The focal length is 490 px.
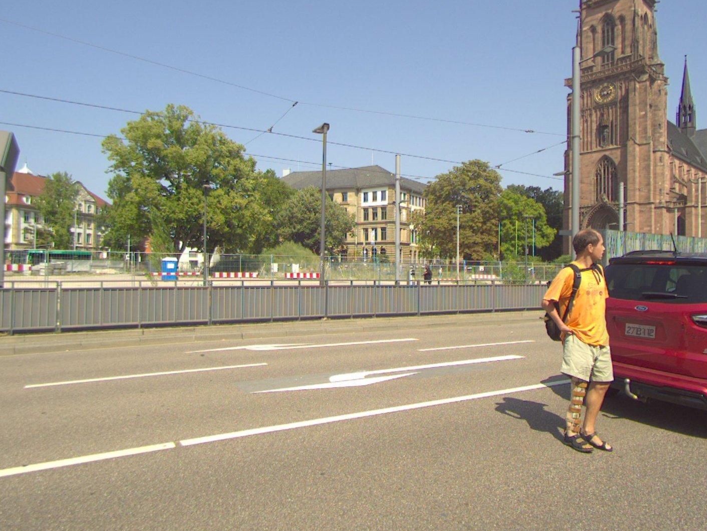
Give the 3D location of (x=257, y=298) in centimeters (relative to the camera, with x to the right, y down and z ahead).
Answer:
(-219, 71, 1120)

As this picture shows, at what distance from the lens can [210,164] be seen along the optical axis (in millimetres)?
62523

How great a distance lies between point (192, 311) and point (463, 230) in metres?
70.8

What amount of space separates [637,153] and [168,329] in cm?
8584

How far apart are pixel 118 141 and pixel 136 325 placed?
54.5 m

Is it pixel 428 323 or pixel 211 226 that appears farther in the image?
pixel 211 226

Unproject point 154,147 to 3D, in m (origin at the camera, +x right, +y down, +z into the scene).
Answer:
(-23.77, -13.55, 58.10)

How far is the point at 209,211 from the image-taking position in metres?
59.6

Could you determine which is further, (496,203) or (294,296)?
(496,203)

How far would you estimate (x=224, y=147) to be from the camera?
66555 mm

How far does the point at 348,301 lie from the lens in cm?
1250

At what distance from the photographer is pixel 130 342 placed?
9164 millimetres

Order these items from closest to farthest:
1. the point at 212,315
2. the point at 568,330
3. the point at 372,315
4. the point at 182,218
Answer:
1. the point at 568,330
2. the point at 212,315
3. the point at 372,315
4. the point at 182,218

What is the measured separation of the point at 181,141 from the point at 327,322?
57.0 metres

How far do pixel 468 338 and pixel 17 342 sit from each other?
8.23 meters

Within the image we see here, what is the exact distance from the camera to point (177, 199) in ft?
188

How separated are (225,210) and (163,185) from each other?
859 cm

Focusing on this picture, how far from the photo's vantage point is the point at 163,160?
62919 millimetres

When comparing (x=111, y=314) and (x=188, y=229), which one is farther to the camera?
(x=188, y=229)

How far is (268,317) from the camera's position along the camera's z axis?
11371 millimetres

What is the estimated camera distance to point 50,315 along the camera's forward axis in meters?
10.7

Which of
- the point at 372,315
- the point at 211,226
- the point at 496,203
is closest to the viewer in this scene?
the point at 372,315

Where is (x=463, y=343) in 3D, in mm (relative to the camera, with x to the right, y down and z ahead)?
(2010, 1368, 9120)
